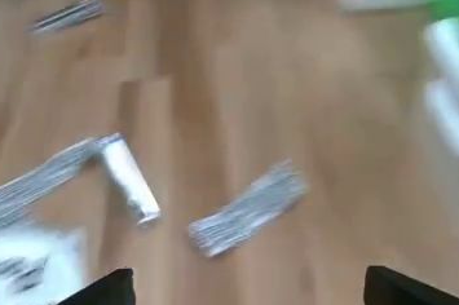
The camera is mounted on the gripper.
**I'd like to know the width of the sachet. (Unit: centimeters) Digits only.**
2.8

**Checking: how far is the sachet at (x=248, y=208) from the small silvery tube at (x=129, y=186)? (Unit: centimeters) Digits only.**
8.2

